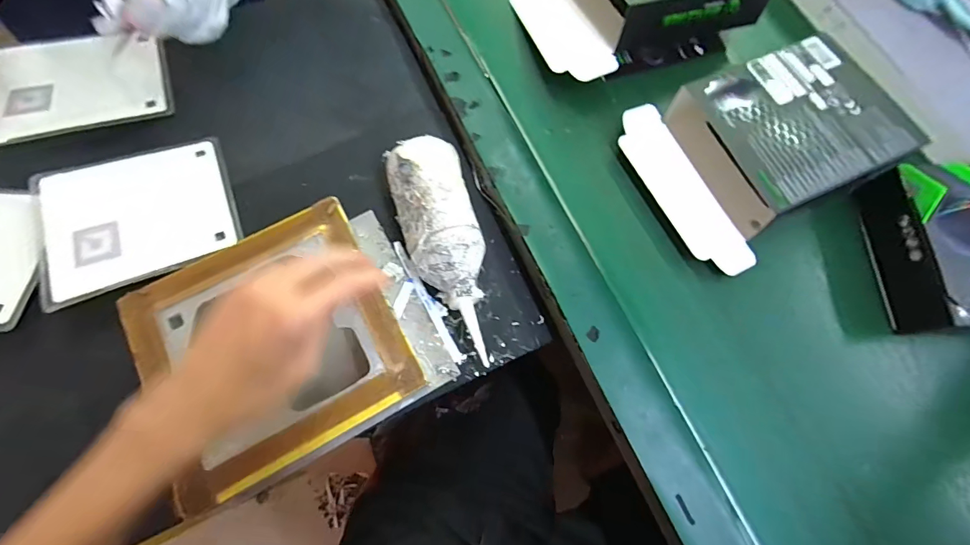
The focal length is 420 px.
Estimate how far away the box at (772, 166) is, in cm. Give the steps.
Opposite edges: (660, 211), (861, 69)
Physical size ≈ 25.4 cm
Size in pixels = sqrt((861 - 660)^2 + (211 - 69)^2) = 246 px
Distance = focal length * physical size / size in pixels = 420 * 25.4 / 246 = 43.4 cm
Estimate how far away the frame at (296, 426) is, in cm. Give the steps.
Opposite edges: (173, 497), (425, 374)
Physical size ≈ 24.1 cm
Size in pixels = sqrt((425 - 173)^2 + (497 - 374)^2) = 280 px
Distance = focal length * physical size / size in pixels = 420 * 24.1 / 280 = 36.1 cm
